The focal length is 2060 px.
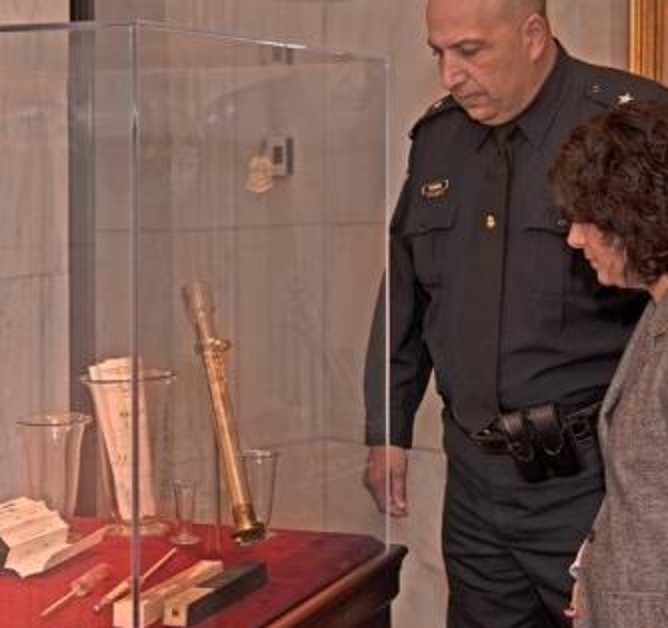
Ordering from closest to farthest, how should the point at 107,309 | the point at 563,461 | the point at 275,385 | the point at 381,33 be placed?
the point at 107,309
the point at 275,385
the point at 563,461
the point at 381,33

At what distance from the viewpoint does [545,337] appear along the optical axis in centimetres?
395

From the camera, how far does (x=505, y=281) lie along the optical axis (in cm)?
401

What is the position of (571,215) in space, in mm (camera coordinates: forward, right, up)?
(3126, 356, 148)

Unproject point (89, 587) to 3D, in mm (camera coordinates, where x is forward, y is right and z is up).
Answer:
(2739, -328, -365)

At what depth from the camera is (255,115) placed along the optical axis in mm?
3124

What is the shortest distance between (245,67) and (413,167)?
124 centimetres

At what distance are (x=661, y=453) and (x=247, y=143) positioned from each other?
764 millimetres

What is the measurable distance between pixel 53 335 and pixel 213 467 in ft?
1.40

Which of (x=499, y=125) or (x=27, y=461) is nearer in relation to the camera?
(x=27, y=461)

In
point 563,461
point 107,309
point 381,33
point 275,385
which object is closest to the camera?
point 107,309

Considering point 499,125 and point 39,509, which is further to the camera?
point 499,125

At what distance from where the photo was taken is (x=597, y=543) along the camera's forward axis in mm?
3199

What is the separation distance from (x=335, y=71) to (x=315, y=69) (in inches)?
4.1

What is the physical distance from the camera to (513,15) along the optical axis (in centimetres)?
395

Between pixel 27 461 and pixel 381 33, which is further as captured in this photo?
pixel 381 33

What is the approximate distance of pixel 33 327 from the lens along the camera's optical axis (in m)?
2.74

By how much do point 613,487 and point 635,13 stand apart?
3.65m

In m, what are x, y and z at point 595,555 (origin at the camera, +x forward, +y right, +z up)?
(3.19, 0.40, -0.37)

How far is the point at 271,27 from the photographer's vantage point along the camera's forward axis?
6956mm

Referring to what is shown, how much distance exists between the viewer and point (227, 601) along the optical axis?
3078 mm

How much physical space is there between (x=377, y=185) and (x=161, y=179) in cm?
110

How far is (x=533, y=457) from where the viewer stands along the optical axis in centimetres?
394
